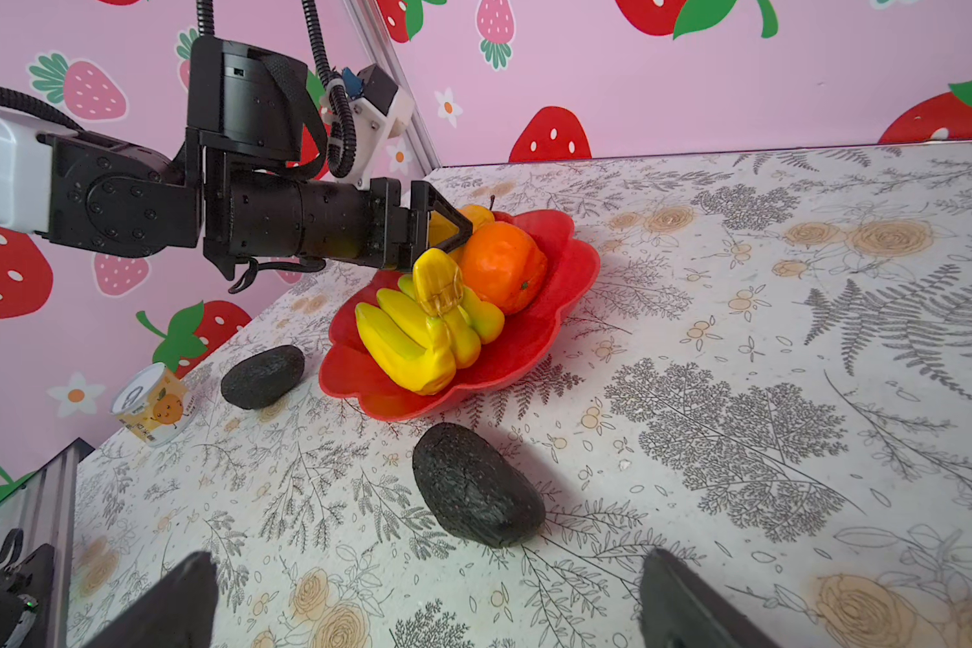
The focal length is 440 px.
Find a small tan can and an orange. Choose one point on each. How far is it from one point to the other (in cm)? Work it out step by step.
Small tan can: pixel (149, 408), depth ≈ 49.9 cm
Orange: pixel (503, 256), depth ≈ 34.4 cm
Gap across the image ≈ 40.5 cm
Depth gap = 49.9 − 34.4 = 15.5 cm
Distance = √(gap across the image² + depth gap²) = √(40.5² + 15.5²) = 43.4 cm
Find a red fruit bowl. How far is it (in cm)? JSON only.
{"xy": [352, 378], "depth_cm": 37.3}
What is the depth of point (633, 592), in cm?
21.2
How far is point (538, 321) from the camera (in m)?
0.348
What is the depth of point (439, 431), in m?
0.274
